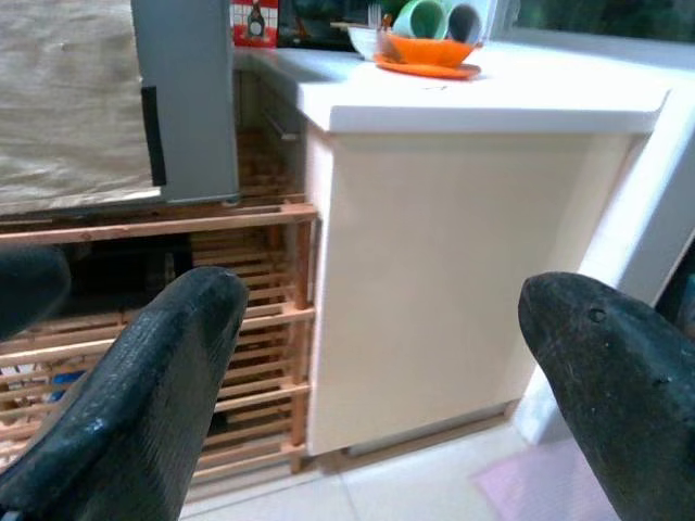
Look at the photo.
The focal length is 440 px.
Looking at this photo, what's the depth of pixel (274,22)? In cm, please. about 100.8 centimetres
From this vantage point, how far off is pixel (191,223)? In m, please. about 0.539 metres
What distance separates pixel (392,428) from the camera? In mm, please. about 856 millimetres
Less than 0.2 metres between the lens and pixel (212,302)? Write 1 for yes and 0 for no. 1
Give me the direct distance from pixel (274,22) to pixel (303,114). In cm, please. about 54.9 centimetres
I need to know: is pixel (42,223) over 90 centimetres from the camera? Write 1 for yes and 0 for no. 0
